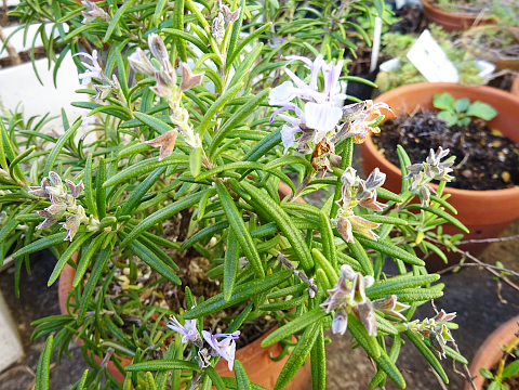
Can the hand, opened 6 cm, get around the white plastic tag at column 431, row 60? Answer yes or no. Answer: yes
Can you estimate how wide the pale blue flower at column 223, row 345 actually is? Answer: Something like 1.1 cm.
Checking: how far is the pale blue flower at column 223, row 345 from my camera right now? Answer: Close to 16.5 cm.
